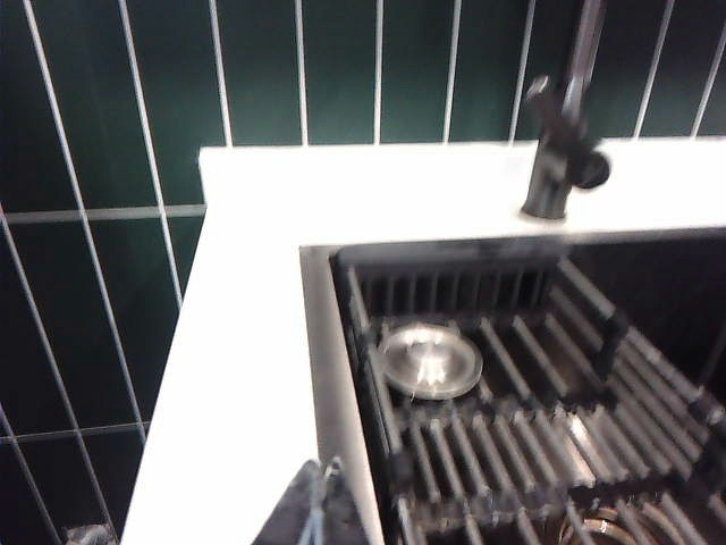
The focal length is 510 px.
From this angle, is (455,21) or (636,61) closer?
(455,21)

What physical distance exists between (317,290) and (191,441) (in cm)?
15.8

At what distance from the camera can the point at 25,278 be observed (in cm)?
55.9

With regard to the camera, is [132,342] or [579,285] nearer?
[579,285]

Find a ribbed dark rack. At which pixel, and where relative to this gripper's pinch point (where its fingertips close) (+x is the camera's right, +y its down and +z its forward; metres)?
[521,419], offset (0.118, 0.069, 0.284)

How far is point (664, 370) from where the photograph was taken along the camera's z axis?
0.34m

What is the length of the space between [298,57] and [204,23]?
8.8cm

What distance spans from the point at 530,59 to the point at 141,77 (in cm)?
38.5

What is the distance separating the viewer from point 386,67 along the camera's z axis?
52.0 cm

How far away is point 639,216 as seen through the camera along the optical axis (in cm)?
56.2

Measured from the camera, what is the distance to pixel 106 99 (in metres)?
0.48

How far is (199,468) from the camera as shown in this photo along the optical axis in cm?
24.8

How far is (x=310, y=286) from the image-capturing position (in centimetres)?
39.9

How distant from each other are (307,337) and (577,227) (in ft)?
1.05

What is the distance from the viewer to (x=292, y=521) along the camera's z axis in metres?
0.08

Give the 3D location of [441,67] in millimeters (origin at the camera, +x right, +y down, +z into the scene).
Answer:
(71, -211, 528)

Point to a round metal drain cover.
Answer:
[428,361]

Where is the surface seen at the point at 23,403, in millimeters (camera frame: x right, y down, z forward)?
(-432, 161, 639)
